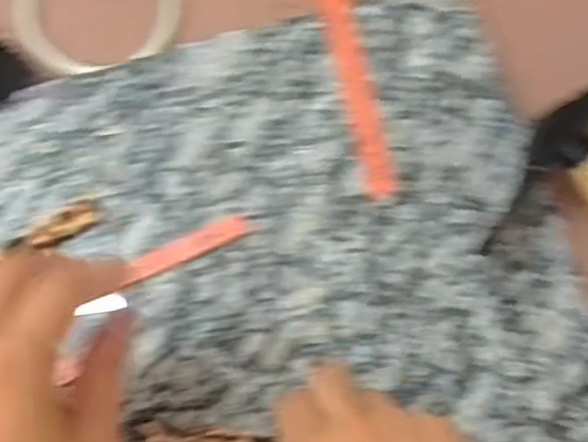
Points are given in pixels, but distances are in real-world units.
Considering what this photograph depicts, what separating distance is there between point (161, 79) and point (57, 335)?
205mm

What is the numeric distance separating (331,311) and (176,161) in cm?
11.7

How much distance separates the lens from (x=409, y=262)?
388 mm

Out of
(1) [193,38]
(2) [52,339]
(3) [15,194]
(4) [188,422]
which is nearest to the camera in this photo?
(2) [52,339]

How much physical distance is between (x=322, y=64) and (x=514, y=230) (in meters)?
0.140

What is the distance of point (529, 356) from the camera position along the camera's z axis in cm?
37.1

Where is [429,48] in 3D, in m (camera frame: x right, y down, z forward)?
(0.076, -0.095, 0.441)

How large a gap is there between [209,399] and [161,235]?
92 millimetres

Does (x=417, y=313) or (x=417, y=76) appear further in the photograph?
(x=417, y=76)

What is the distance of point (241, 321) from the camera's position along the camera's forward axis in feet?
1.238

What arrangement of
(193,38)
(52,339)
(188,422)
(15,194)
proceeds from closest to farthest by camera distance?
1. (52,339)
2. (188,422)
3. (15,194)
4. (193,38)

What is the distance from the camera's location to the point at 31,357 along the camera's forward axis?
0.827 ft

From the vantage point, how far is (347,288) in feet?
1.262

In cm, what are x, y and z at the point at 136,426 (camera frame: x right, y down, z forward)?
(-7.6, 9.9, 35.3)

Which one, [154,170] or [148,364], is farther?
[154,170]

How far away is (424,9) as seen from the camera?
448 mm

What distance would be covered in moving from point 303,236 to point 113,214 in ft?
0.330

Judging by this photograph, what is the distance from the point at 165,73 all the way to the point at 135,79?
0.017 meters

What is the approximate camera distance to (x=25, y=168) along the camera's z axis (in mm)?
411

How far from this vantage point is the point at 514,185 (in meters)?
0.395

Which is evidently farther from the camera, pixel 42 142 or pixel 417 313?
pixel 42 142

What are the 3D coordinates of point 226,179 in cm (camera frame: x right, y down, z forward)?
(-3.6, -2.1, 40.8)

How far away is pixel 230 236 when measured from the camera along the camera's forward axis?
396 millimetres
